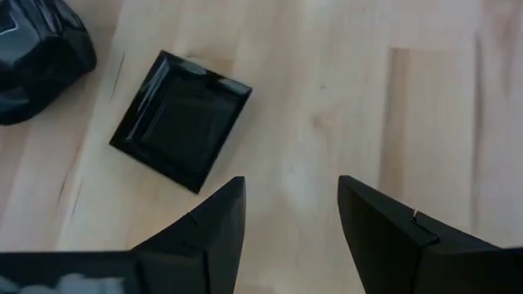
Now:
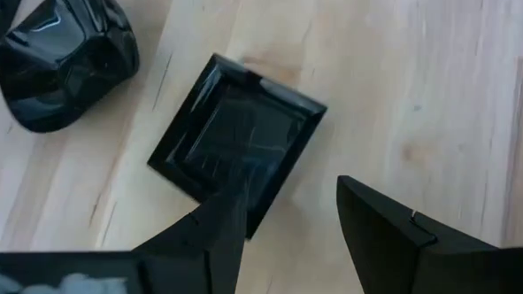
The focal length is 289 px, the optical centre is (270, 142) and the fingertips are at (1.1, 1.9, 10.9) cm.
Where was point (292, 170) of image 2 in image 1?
[226, 140]
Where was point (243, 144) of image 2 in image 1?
[190, 123]
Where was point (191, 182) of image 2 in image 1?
[149, 155]
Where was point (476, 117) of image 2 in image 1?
[362, 92]
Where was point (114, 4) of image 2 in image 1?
[68, 8]
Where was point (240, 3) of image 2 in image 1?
[183, 6]
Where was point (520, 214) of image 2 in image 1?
[391, 161]
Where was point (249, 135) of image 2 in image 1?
[193, 116]
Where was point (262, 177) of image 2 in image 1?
[204, 148]
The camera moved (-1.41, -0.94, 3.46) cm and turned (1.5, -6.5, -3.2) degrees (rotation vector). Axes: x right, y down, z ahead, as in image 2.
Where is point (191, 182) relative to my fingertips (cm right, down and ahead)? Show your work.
Match in image 1: (149, 155)
Lens distortion: small
With the camera's turn undone = (149, 155) rotated by (-1.5, 6.5, 3.2) degrees = (185, 156)
Disparity in y = 156 - 182 = -26 px
Pixels from centre = 156 - 142 = 14 px
Depth = (focal length * move down - pixels from centre * move ahead) / disparity = (289 * (-0.94) - 14 * 3.46) / (-26) = (-271.66 - 48.44) / (-26) = -320.1 / (-26) = 12.3 cm
Right of the camera = (x - centre x) * depth / focal length = (191 - 270) * 12.3 / 289 = -3.4 cm
Down from the camera = (y - centre y) * depth / focal length = (182 - 142) * 12.3 / 289 = 1.7 cm
Offset = (right, down, depth) - fingertips = (-3.4, 1.7, 12.3) - (1.1, 1.9, 10.9) = (-4.5, -0.2, 1.4) cm
Would closing now pinch that exact spot? maybe
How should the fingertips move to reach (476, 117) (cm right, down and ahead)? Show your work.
Match in image 1: (362, 92)
Lens distortion: small
With the camera's turn undone = (362, 92) rotated by (-1.5, 6.5, 3.2) degrees = (402, 104)
Disparity in x = 402 - 476 = -74 px
Pixels from centre = 402 - 270 = 132 px
Depth = (focal length * move right - pixels from centre * move ahead) / disparity = (289 * (-1.41) - 132 * 3.46) / (-74) = (-407.49 - 456.72) / (-74) = -864.21 / (-74) = 11.7 cm
Right of the camera ~ 8.5 cm
Down from the camera ~ -1.0 cm
Offset = (right, down, depth) - fingertips = (8.5, -1.0, 11.7) - (1.1, 1.9, 10.9) = (7.4, -2.9, 0.8) cm
Would closing now pinch that exact spot? no
